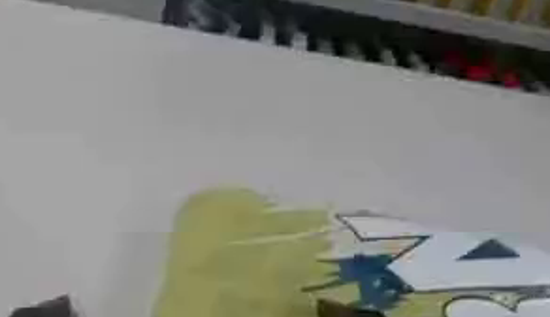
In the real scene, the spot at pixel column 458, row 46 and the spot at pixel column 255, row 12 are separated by 47.9 cm, point to point.
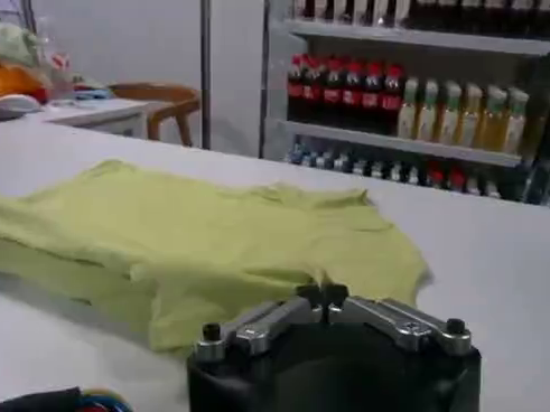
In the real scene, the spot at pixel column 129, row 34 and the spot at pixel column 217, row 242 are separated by 224.8 cm, point to point.
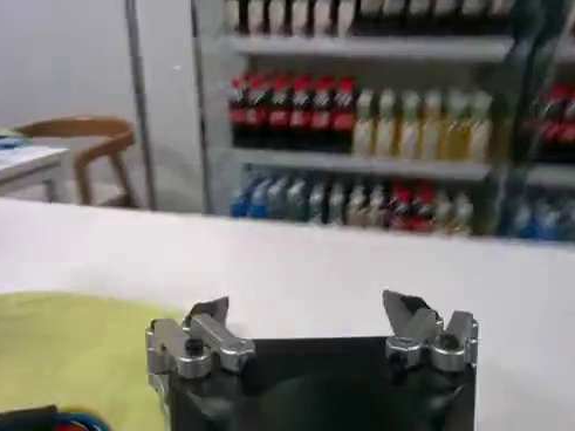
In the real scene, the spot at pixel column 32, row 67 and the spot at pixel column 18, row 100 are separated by 22.6 cm, point to point.
